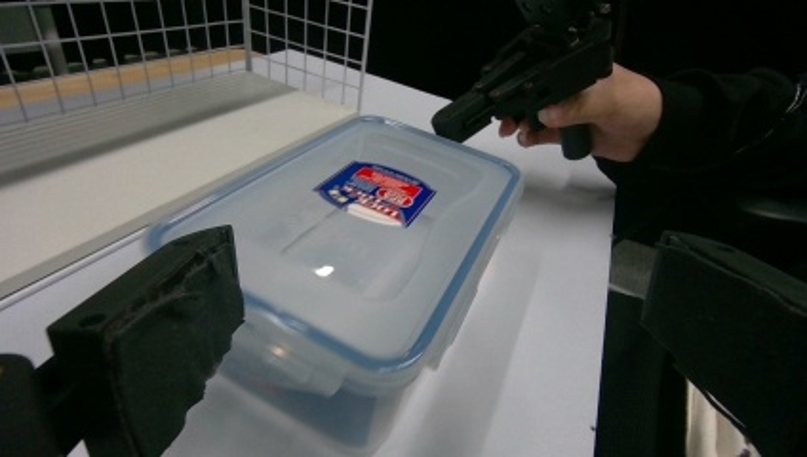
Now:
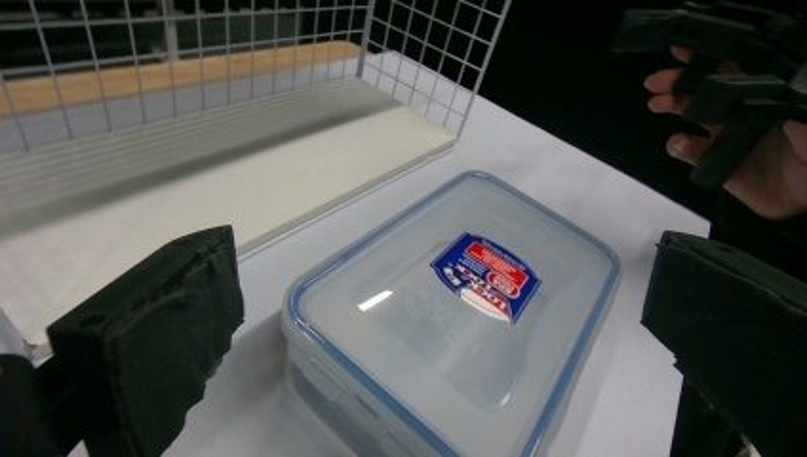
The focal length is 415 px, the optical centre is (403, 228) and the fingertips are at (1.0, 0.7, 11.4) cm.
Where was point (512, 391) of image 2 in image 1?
[409, 281]
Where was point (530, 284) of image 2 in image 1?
[424, 195]
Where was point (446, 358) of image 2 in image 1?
[332, 264]
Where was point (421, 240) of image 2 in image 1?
[306, 173]
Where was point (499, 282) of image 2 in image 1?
[390, 196]
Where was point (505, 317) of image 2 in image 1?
[397, 222]
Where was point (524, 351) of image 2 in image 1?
[420, 249]
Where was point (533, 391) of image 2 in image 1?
[433, 278]
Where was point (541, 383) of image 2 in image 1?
[441, 274]
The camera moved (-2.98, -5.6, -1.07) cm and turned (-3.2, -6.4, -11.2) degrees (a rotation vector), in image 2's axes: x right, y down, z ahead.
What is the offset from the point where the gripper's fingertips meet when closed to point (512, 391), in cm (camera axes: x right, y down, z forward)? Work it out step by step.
In image 1: (409, 281)
Lens distortion: small
Without the rotation = (409, 281) rotated by (3.2, 6.4, 11.2) degrees = (447, 263)
Shift in y = 263 - 391 = -128 px
Pixels from centre = 263 - 228 = 35 px
Depth = (focal length × move down - pixels from centre × move ahead) / shift = (415 × (-5.6) - 35 × (-1.07)) / (-128) = (-2324 - (-37.45)) / (-128) = -2286.55 / (-128) = 17.9 cm
Right of the camera = (x - centre x) × depth / focal length = (512 - 403) × 17.9 / 415 = 4.7 cm
Down from the camera = (y - centre y) × depth / focal length = (391 - 228) × 17.9 / 415 = 7.0 cm
Offset = (right, down, depth) - fingertips = (4.7, 7.0, 17.9) - (1.0, 0.7, 11.4) = (3.7, 6.3, 6.5) cm
Between the fingers? no
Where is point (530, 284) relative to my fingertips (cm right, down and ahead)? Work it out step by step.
In image 1: (424, 195)
Lens distortion: small
Without the rotation = (424, 195) rotated by (3.2, 6.4, 11.2) degrees = (479, 180)
Shift in y = 180 - 284 = -104 px
Pixels from centre = 180 - 228 = -48 px
Depth = (focal length × move down - pixels from centre × move ahead) / shift = (415 × (-5.6) - (-48) × (-1.07)) / (-104) = (-2324 - 51.36) / (-104) = -2375.36 / (-104) = 22.8 cm
Right of the camera = (x - centre x) × depth / focal length = (530 - 403) × 22.8 / 415 = 7.0 cm
Down from the camera = (y - centre y) × depth / focal length = (284 - 228) × 22.8 / 415 = 3.1 cm
Offset = (right, down, depth) - fingertips = (7.0, 3.1, 22.8) - (1.0, 0.7, 11.4) = (6.0, 2.4, 11.4) cm
Between the fingers? no
